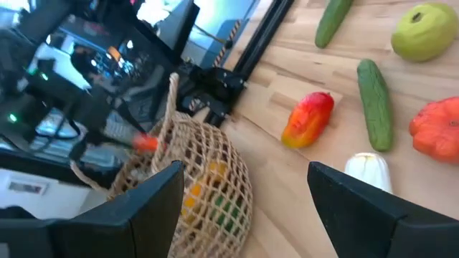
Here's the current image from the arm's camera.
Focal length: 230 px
Where should a robot be, left or right of the dark green cucumber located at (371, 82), to pull it away from the side edge of the picture it's nearest?
Answer:
left
If the two vertical halves of the frame changed places, would the dark green cucumber be found to the left of the centre line?
Answer:
yes
